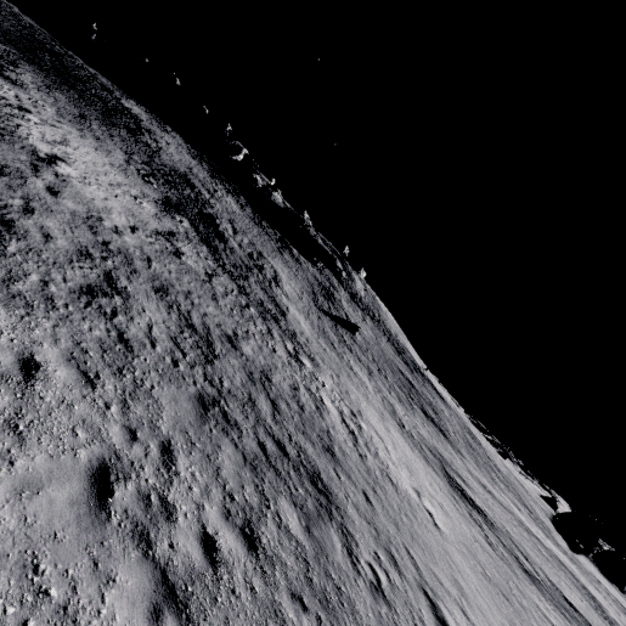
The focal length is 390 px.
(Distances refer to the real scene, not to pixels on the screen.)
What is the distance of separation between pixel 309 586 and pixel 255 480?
2.29 m

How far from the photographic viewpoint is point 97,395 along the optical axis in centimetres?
725

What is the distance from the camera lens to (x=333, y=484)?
1219cm

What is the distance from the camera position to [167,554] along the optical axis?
5.71 metres

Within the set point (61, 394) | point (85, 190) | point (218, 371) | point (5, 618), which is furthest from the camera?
point (85, 190)

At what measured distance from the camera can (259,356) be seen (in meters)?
16.6

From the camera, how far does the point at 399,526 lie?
13.6m

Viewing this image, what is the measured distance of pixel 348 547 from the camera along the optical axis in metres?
9.80

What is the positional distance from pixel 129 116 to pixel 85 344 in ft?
126

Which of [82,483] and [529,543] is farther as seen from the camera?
[529,543]

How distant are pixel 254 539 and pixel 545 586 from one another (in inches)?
1022

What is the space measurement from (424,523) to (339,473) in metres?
5.56

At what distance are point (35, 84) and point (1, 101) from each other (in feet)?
32.0

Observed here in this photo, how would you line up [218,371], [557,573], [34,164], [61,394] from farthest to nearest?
[557,573]
[34,164]
[218,371]
[61,394]

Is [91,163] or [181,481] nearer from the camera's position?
[181,481]

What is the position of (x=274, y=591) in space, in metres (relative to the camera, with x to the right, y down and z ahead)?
(-0.64, 4.54, 6.77)

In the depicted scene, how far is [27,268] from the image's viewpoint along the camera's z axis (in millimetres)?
8779

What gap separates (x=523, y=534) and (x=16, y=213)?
132 feet

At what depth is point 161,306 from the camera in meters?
13.0

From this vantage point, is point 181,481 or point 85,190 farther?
point 85,190

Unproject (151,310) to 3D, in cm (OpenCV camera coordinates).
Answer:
(-500, -11, 1212)

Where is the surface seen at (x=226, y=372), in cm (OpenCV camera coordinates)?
(-278, 188, 1277)

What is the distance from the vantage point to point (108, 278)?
38.1 ft
